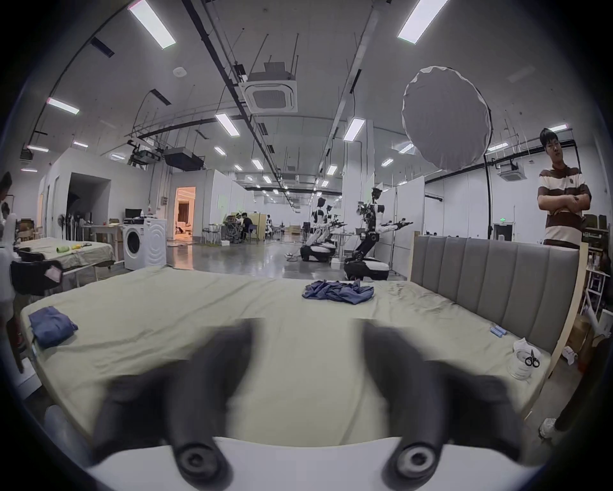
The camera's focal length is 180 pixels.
**Question:** Find the distance between the spot at pixel <249, 292> and the spot at pixel <291, 365>. In m, please. Digits only.
**Answer:** 0.53

**Question:** Need to know if the spot at pixel <162, 238> is further from the camera than the spot at pixel <293, 204>. Yes or no?
**Answer:** No.

**Question:** Which of the two, the spot at pixel <249, 292> or the spot at pixel <220, 241>, is further from the camera?
**Answer:** spot at pixel <220, 241>

**Question:** So how far is the spot at pixel <220, 241> from the spot at pixel <268, 319>? In m, please. Digits only.
**Answer:** 6.43

**Question:** The spot at pixel <375, 107> closer than the spot at pixel <268, 319>? Yes or no?
**Answer:** No.

**Question:** How far does the camera sit from the spot at pixel <291, 365>? In m, please. Digits only.
**Answer:** 0.38

